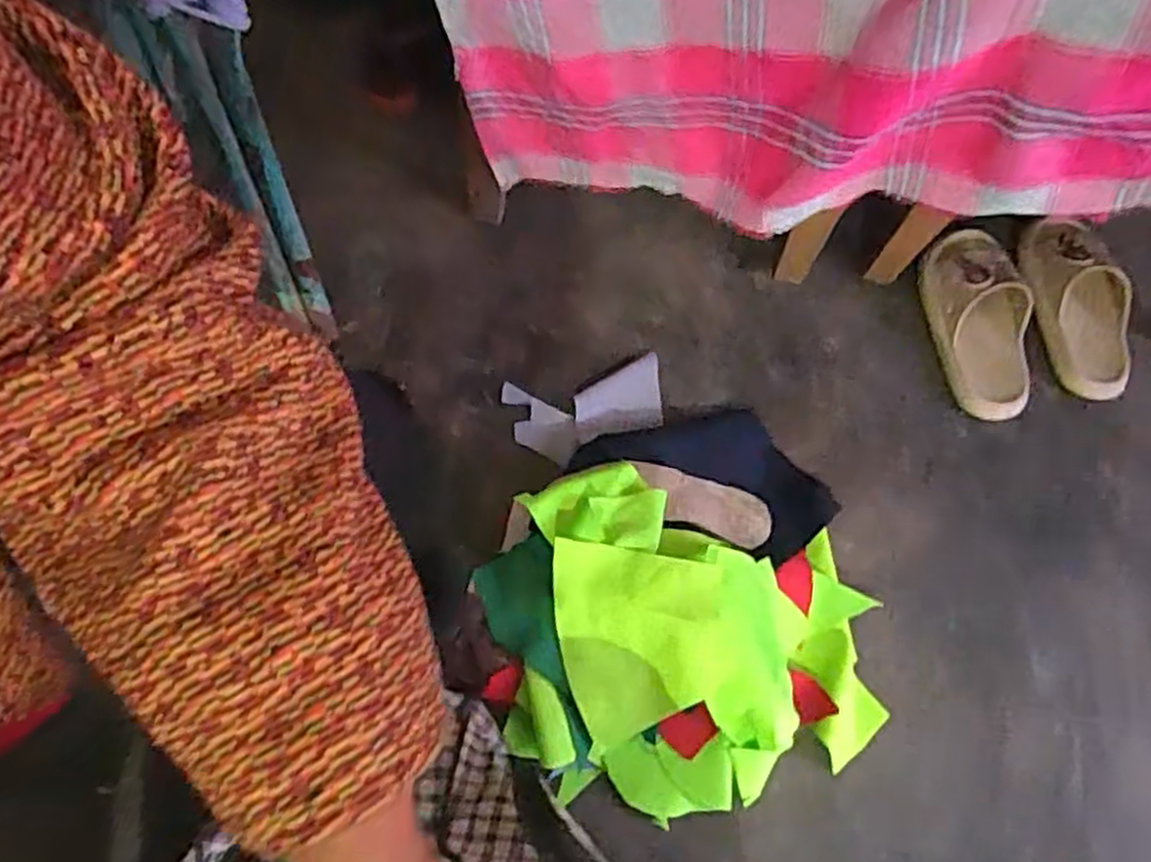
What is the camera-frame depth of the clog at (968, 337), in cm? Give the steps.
Edges: (953, 231), (1015, 418)
Physical size across the view ≈ 21.6 cm
Apparent size = √((1015 - 953)² + (418 - 231)²) = 197 px
Focal length ≈ 780 px
Depth = focal length · physical size / apparent size = 780 · 21.6 / 197 = 85.5 cm
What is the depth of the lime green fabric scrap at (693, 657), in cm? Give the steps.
Edges: (555, 625), (806, 625)
Physical size across the view ≈ 21.8 cm
Apparent size = 806 - 555 = 251 px
Depth = focal length · physical size / apparent size = 780 · 21.8 / 251 = 67.7 cm
